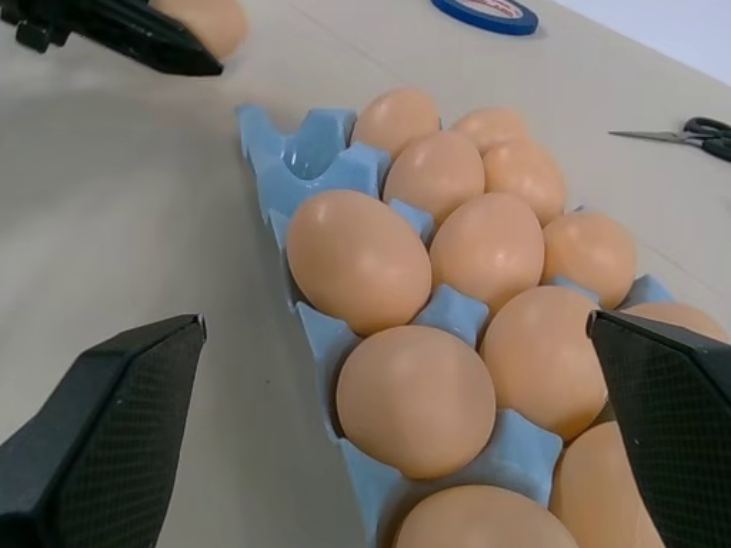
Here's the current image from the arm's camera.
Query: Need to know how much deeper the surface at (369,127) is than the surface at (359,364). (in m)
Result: Approximately 0.105 metres.
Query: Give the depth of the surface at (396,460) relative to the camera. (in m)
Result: Looks like 0.143 metres.
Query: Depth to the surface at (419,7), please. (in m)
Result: I'd say 0.564 metres.
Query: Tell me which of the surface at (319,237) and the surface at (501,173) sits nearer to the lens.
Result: The surface at (319,237) sits closer.
